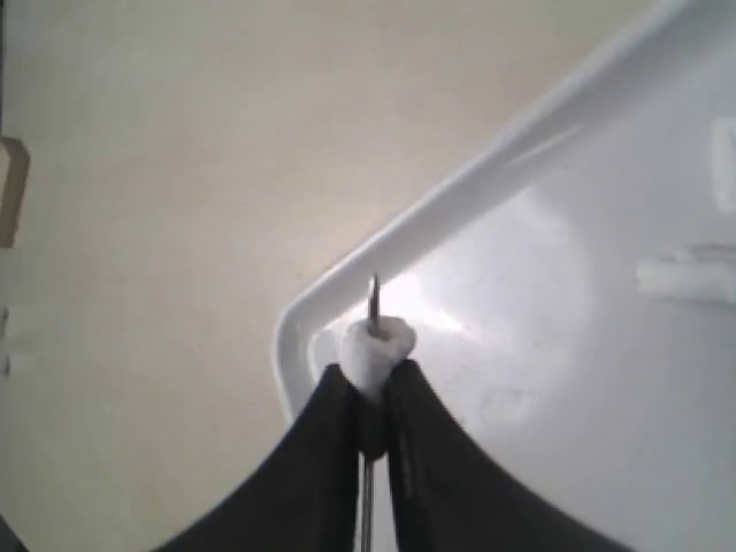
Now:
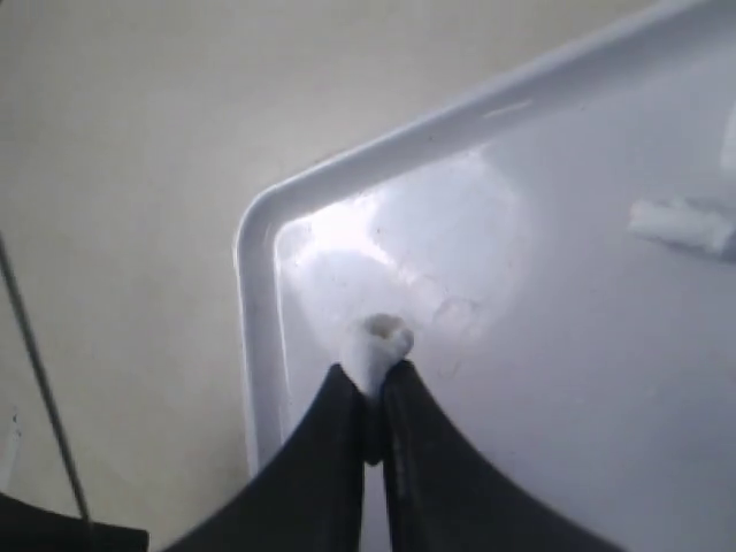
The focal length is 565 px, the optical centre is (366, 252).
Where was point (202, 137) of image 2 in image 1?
[228, 259]
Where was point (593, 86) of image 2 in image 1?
[570, 156]
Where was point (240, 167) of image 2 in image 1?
[266, 282]
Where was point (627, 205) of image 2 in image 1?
[630, 267]
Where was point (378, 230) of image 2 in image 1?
hidden
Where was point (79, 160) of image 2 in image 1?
[126, 298]
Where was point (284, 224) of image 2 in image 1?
[314, 333]
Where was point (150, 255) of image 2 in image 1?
[201, 379]
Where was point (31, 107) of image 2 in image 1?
[78, 255]
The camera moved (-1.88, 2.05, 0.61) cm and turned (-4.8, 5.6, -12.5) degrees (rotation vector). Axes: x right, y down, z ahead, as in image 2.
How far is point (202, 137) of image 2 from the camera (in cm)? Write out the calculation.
In image 1: (228, 259)
Lens distortion: small
With the camera's turn undone = (228, 259) rotated by (4.8, -5.6, 12.5) degrees = (175, 174)
Shift in y = 174 - 137 = 37 px
Pixels from centre = 174 - 252 = -78 px
Depth = (focal length × move down - pixels from centre × move ahead) / shift = (565 × 2.05 - (-78) × 0.61) / 37 = (1158.25 - (-47.58)) / 37 = 1205.83 / 37 = 32.6 cm
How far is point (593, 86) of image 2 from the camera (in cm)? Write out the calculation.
In image 1: (570, 156)
Lens distortion: small
With the camera's turn undone = (570, 156) rotated by (4.8, -5.6, 12.5) degrees = (533, 151)
Shift in y = 151 - 86 = 65 px
Pixels from centre = 151 - 252 = -101 px
Depth = (focal length × move down - pixels from centre × move ahead) / shift = (565 × 2.05 - (-101) × 0.61) / 65 = (1158.25 - (-61.61)) / 65 = 1219.86 / 65 = 18.8 cm
